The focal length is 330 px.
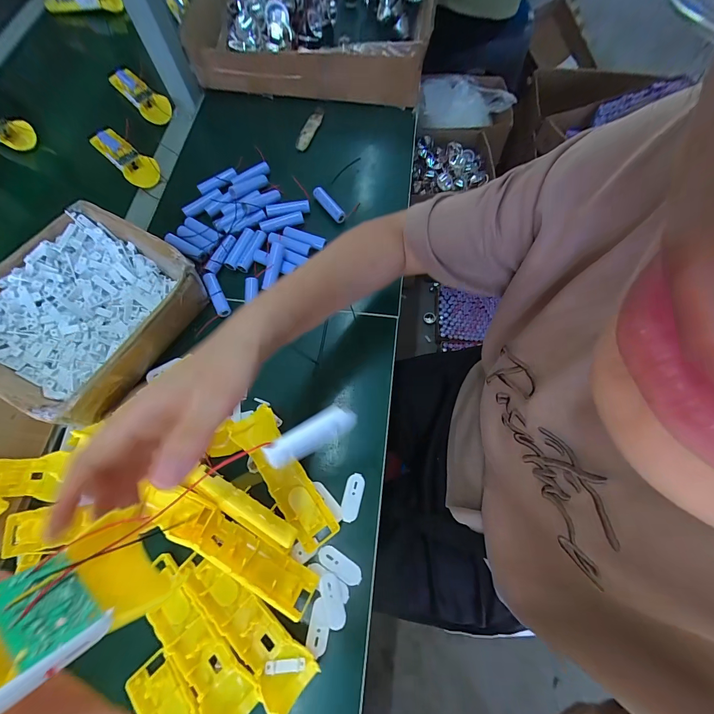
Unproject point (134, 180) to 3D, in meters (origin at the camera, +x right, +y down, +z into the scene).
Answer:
(-0.351, -0.277, 0.513)

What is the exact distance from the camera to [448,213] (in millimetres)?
298

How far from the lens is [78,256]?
1.370 feet

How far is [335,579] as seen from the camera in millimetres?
338

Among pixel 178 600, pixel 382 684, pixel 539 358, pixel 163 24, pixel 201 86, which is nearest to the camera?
pixel 539 358

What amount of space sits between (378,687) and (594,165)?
1.218m

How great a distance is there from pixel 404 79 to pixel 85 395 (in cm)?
68.0

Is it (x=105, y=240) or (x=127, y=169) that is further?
(x=127, y=169)

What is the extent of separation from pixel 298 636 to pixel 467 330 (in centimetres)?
102.8

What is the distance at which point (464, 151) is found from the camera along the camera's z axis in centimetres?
92.7

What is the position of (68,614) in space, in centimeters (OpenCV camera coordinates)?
(-11.3, 10.1, 12.7)

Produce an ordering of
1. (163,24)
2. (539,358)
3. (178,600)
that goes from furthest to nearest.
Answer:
1. (163,24)
2. (178,600)
3. (539,358)

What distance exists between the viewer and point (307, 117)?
0.556 m

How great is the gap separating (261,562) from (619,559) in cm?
30.1

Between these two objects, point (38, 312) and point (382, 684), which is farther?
point (382, 684)

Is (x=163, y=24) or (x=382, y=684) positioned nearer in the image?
(x=163, y=24)

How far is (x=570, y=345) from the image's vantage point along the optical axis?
243mm

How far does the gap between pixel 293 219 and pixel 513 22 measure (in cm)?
128.6

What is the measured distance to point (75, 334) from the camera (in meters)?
0.395

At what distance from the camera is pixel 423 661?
35.93 inches

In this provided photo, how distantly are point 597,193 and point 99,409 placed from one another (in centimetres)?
50.5

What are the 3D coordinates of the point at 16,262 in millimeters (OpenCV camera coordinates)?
(-417, -115, 398)

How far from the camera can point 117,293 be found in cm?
42.2
